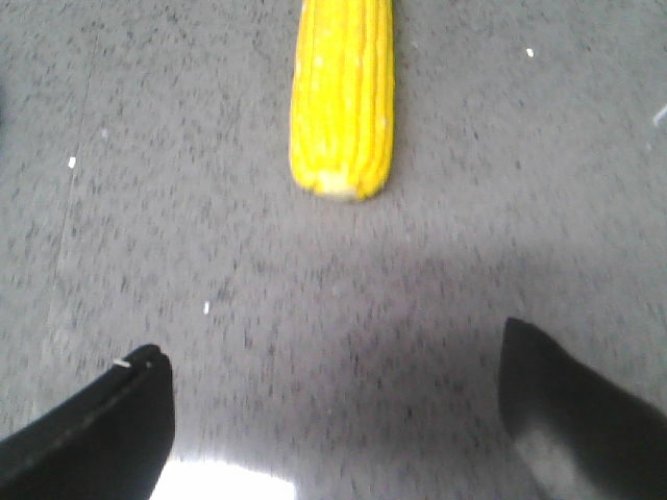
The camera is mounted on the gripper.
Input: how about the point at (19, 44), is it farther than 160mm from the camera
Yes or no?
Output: yes
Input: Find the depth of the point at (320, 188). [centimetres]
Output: 24cm
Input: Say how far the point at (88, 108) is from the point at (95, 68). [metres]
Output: 0.03m
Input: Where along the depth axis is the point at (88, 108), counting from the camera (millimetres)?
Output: 285mm
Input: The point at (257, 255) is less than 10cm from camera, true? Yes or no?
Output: no
